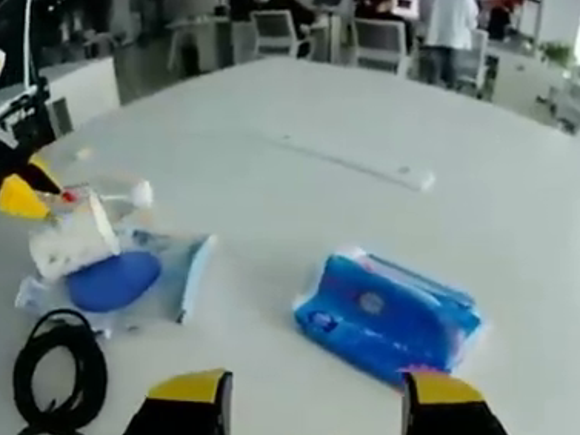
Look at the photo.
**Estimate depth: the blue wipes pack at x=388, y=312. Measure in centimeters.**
Looks like 23.8 cm.

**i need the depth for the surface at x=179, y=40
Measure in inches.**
The surface at x=179, y=40 sits about 158.6 in away.

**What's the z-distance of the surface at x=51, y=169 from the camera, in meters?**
The camera is 0.495 m from the surface at x=51, y=169.

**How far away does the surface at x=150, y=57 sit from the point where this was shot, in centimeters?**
It's 394.9 cm away.

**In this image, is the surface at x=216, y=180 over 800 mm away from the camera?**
No.

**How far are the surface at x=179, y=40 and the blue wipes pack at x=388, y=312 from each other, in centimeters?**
My estimate is 492.3 cm.

